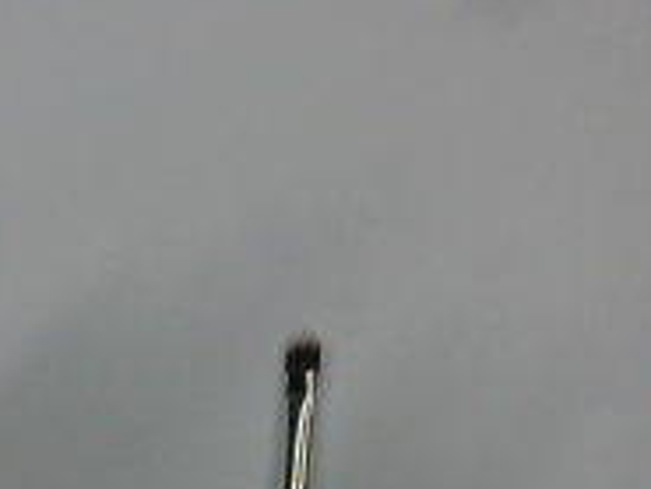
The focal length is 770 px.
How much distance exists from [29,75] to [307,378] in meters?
0.146

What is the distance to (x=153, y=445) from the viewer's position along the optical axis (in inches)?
7.60

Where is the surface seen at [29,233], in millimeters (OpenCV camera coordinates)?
(-90, -3, 225)

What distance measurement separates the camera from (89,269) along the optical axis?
221 mm

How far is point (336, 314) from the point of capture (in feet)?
0.727

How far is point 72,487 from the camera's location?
0.604 ft

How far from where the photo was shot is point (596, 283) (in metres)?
0.238

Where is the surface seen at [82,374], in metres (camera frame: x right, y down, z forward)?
(-0.066, 0.035, 0.202)

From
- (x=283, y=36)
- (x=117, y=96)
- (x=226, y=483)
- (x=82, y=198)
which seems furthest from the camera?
(x=283, y=36)

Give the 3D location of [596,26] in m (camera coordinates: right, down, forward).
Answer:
(0.102, -0.082, 0.305)

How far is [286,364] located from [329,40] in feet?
0.432

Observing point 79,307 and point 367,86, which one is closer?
point 79,307

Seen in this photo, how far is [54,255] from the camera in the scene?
0.222m

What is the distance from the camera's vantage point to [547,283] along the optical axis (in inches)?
9.29

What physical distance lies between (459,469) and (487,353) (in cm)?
3.6

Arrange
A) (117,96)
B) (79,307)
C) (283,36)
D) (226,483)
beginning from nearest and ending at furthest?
(226,483) < (79,307) < (117,96) < (283,36)

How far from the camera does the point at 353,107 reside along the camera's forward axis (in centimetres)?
26.9

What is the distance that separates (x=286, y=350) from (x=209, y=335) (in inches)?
0.87

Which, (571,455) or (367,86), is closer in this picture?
(571,455)

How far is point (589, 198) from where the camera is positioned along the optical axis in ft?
0.842

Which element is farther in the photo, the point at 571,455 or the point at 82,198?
the point at 82,198

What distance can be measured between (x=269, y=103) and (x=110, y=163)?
0.058m

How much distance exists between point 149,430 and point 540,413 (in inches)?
4.17
